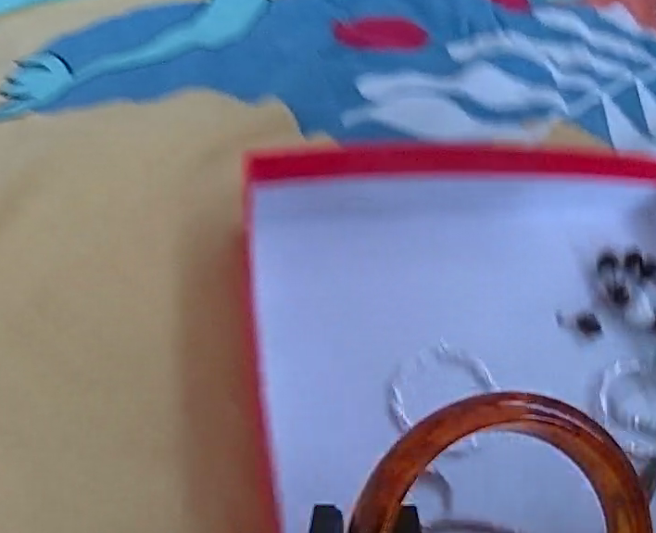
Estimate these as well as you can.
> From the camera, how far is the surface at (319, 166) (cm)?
The depth is 21.0 centimeters.
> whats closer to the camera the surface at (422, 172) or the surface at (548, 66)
The nearer one is the surface at (422, 172).
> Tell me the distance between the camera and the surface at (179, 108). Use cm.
It's about 27.9 centimeters away.
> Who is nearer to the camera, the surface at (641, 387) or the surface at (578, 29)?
The closer one is the surface at (641, 387).
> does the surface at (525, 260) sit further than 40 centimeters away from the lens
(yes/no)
No.
